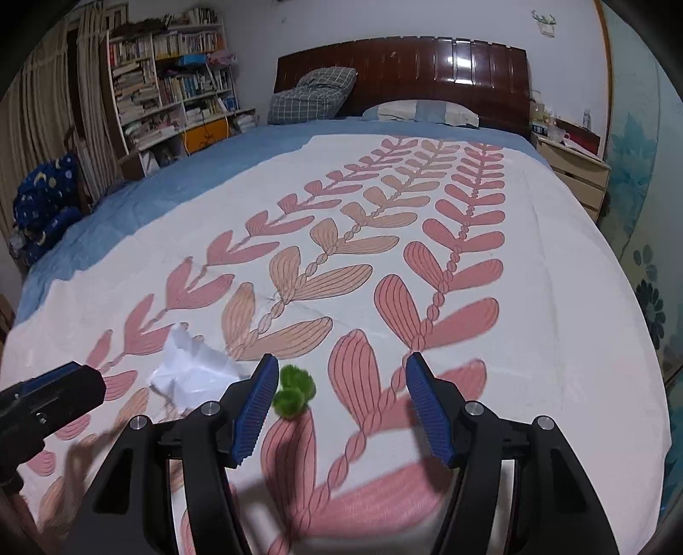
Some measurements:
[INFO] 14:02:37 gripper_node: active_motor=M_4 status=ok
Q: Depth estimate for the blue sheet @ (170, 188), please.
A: Close to 63.1 centimetres.
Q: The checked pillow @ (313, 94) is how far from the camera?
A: It's about 117.3 centimetres away.
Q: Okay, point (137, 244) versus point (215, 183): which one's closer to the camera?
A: The closer one is point (137, 244).
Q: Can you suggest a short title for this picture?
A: Gripper Over a Leaf-Patterned Bedspread
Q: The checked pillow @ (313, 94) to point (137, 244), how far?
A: It's about 133.6 centimetres.
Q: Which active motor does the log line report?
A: M_4
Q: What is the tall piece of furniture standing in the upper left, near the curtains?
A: A bookshelf full of books
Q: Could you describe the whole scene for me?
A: A gripper reaches over a large bed covered with a white cloth printed with pink and tan leafy vines, on top of a blue sheet. A small green object and a crumpled white piece of material lie on the cloth near the gripper. Behind are pillows, a dark glossy headboard, a packed bookshelf and a bedside cabinet.
